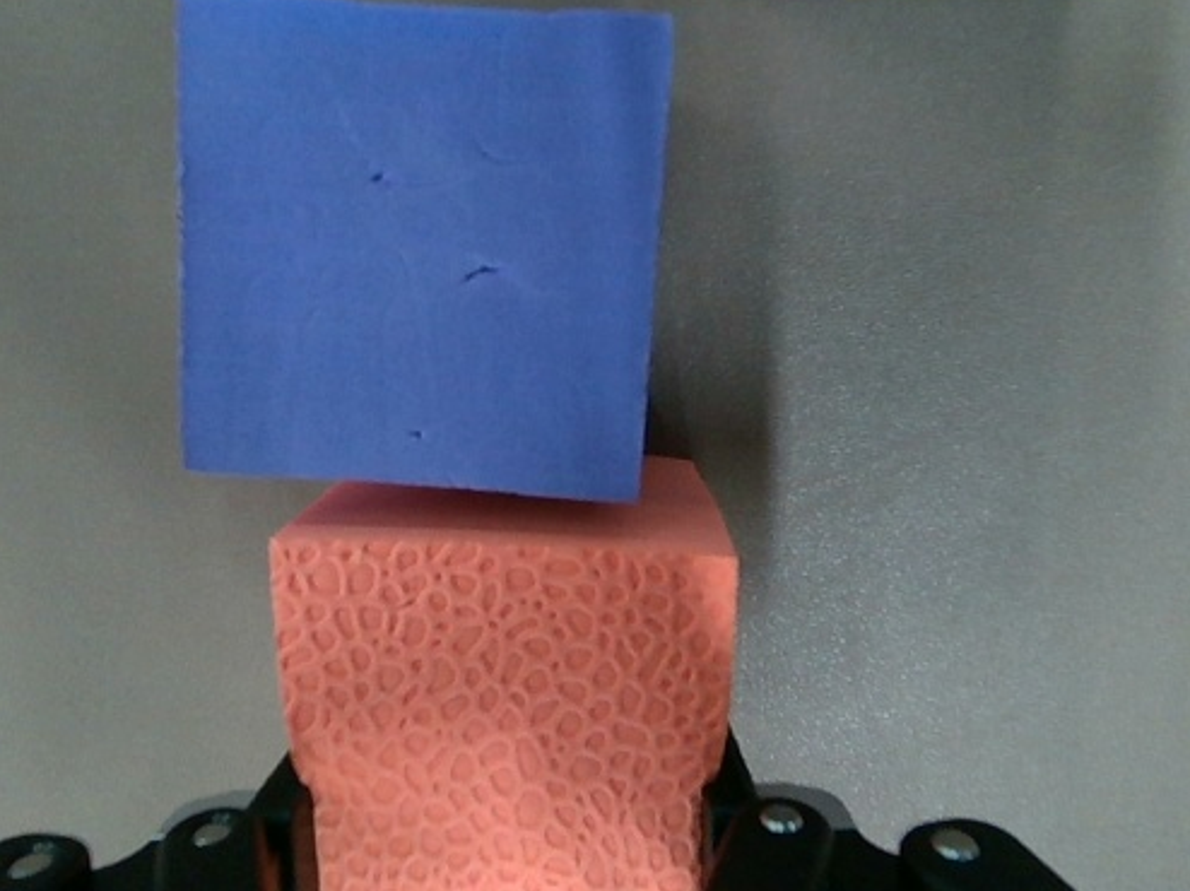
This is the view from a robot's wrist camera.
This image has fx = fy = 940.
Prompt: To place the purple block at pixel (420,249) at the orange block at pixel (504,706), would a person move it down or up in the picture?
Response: Down.

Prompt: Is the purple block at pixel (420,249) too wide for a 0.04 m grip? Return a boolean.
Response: True

